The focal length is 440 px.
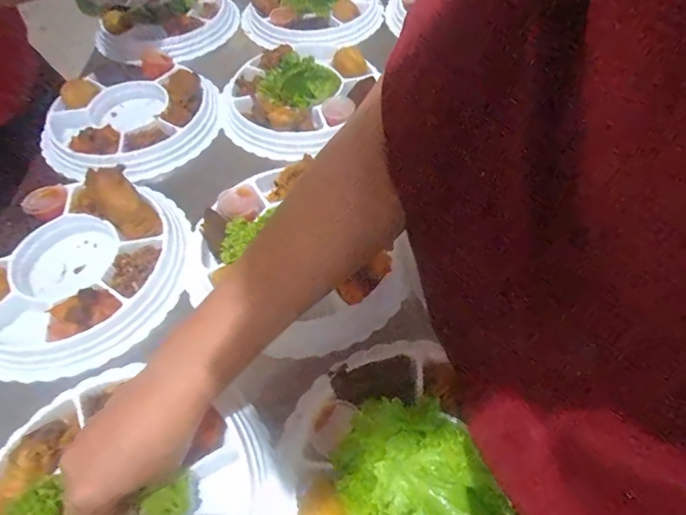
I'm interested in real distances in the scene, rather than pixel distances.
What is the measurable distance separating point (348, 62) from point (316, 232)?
0.437m

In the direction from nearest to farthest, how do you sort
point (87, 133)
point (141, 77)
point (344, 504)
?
point (344, 504) → point (87, 133) → point (141, 77)

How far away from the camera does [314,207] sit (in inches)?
11.75

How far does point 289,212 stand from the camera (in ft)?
0.979

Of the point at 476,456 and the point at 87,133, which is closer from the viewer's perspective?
the point at 476,456

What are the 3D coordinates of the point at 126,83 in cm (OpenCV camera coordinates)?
(-30.2, -24.3, 61.1)

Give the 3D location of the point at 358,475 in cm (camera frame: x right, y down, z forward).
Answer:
(1.0, 14.7, 29.7)

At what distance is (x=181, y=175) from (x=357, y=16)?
382 mm

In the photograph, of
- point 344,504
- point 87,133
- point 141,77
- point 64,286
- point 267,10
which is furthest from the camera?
point 267,10

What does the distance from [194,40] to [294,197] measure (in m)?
0.550

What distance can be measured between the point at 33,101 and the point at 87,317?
839mm

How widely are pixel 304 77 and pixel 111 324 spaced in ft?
1.348

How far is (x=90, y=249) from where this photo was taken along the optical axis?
47.0cm

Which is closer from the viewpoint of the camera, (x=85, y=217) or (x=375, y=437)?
(x=375, y=437)

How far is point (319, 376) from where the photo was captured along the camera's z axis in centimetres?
38.1

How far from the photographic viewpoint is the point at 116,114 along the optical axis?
62.0cm

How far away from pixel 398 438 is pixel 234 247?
22.4cm

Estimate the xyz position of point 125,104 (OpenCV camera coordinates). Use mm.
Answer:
(-308, -217, 622)

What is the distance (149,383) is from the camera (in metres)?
0.287

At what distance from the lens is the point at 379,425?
1.037ft

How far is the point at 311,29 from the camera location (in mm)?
667

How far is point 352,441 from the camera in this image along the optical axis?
0.313 meters
